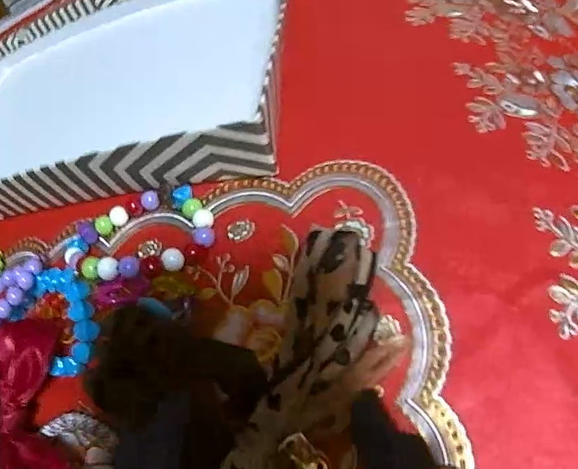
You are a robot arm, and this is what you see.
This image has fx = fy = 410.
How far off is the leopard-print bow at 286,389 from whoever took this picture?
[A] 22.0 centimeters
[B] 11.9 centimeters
B
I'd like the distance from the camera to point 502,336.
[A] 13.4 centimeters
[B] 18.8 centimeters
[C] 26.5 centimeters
A
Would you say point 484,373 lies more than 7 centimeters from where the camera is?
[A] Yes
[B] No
A
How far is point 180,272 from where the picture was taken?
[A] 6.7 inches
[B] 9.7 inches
A
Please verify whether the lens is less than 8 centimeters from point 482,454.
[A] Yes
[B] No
B
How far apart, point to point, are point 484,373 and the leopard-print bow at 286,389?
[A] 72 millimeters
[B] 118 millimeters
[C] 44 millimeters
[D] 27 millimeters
A
